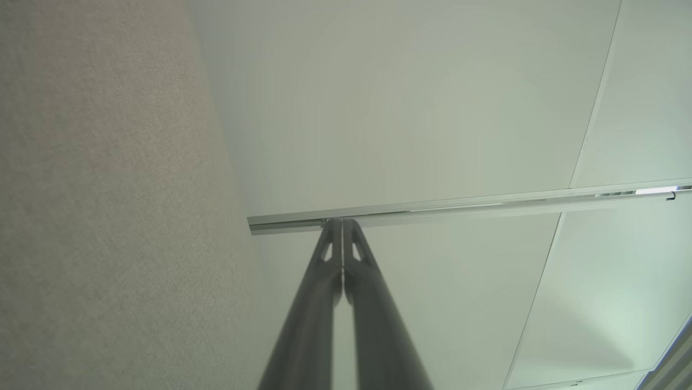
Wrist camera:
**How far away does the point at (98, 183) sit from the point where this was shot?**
16.9 cm

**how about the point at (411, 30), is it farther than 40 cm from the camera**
Yep

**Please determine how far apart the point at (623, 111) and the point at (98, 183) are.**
108.4 cm

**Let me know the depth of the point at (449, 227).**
84.8 cm

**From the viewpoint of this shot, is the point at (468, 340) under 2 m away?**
Yep

